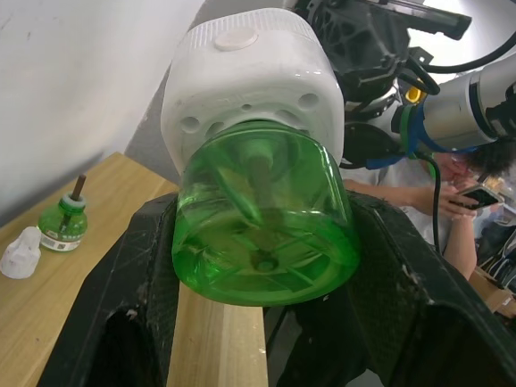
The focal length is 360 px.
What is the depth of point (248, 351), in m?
0.320
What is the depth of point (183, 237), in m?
0.073
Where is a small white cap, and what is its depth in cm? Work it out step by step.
Pixel: (20, 257)
Opposite edges: (8, 245), (37, 260)
Span in the image = sqrt((37 - 8)^2 + (260 - 245)^2) = 33 px
Real span: about 2.5 cm
Depth = focal length * real span / span in the image = 360 * 2.5 / 33 = 27.3 cm
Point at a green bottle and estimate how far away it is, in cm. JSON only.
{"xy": [267, 235], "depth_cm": 7.2}
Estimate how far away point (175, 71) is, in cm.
10.3
